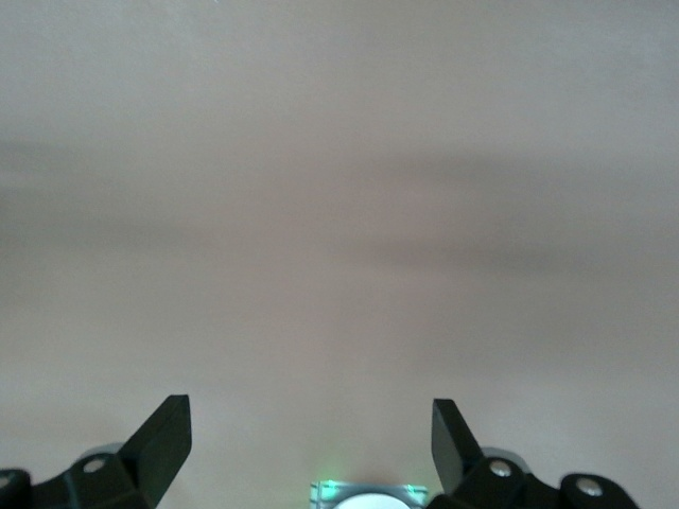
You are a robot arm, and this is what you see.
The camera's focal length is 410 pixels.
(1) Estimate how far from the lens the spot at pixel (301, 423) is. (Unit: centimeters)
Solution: 62.7 centimeters
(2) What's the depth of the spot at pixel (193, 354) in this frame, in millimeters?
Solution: 574 millimeters
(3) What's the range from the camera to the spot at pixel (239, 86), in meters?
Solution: 0.434 meters
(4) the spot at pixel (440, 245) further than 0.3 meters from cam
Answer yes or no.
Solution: yes
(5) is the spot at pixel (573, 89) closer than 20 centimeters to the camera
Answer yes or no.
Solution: no
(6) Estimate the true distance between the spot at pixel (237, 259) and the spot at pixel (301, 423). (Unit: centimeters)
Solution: 28.5 centimeters
